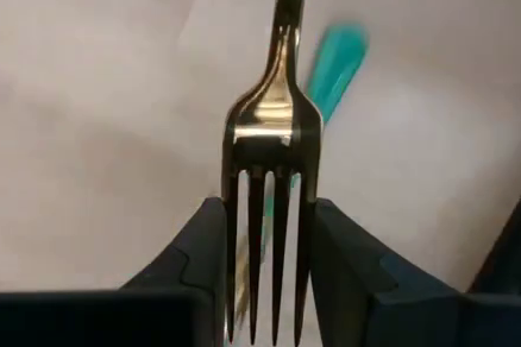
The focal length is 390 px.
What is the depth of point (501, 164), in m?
0.203
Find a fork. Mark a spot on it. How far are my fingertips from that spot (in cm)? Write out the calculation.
Where the fingertips would meet: at (266, 213), depth ≈ 10.9 cm
Fork: at (272, 125), depth ≈ 9.2 cm
Forward = object depth − fingertip depth = 9.2 − 10.9 = -1.7 cm
Right of the fingertips ≈ 0.0 cm
Down from the fingertips ≈ -2.4 cm
Straight-line distance = √(forward² + right² + down²) = √((-1.7)² + 0.0² + (-2.4)²) = 2.9 cm
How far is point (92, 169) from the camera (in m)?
0.185
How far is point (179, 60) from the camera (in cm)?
18.0
